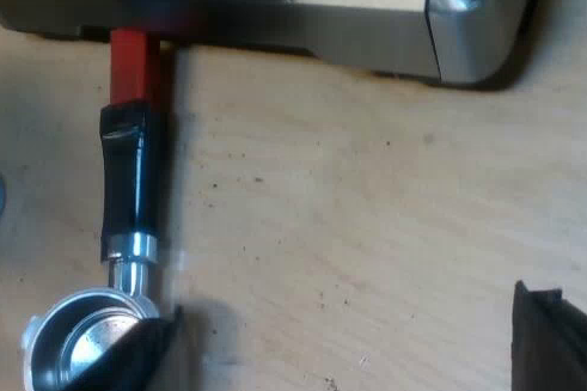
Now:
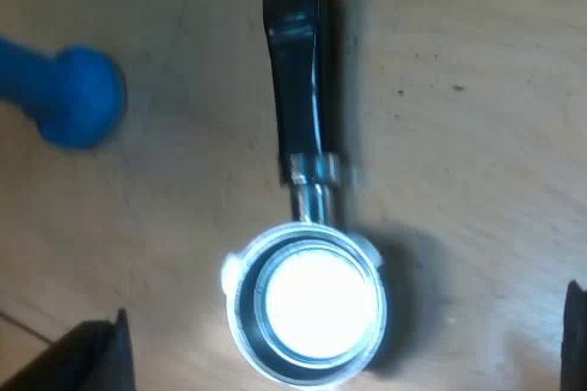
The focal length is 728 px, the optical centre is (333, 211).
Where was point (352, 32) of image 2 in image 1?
[183, 139]
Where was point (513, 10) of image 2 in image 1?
[303, 116]
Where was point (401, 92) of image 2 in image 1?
[215, 185]
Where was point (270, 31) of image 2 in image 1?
[104, 136]
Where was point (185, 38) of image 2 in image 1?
[57, 150]
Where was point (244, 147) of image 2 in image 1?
[89, 238]
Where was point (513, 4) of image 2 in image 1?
[303, 111]
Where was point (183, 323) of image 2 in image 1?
out of view
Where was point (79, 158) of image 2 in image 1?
out of view
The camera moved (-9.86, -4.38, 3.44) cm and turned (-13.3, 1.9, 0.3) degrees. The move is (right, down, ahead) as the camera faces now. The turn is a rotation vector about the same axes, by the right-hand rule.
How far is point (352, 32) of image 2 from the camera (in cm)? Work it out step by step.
Same point in image 1: (183, 139)
Lens distortion: small
With the camera's turn undone = (183, 139) rotated by (13.3, -1.9, -0.3) degrees = (148, -39)
Parallax in x = 148 - 352 = -204 px
Pixels from centre = 148 - 333 = -185 px
Depth = (focal length · move right - pixels from centre · move ahead) / parallax = (728 · (-9.86) - (-185) · 3.44) / (-204) = (-7178.08 - (-636.4)) / (-204) = -6541.68 / (-204) = 32.1 cm
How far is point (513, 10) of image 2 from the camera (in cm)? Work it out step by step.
Same point in image 1: (303, 116)
Lens distortion: small
With the camera's turn undone = (303, 116) rotated by (13.3, -1.9, -0.3) degrees = (275, -65)
Parallax in x = 275 - 513 = -238 px
Pixels from centre = 275 - 333 = -58 px
Depth = (focal length · move right - pixels from centre · move ahead) / parallax = (728 · (-9.86) - (-58) · 3.44) / (-238) = (-7178.08 - (-199.52)) / (-238) = -6978.56 / (-238) = 29.3 cm
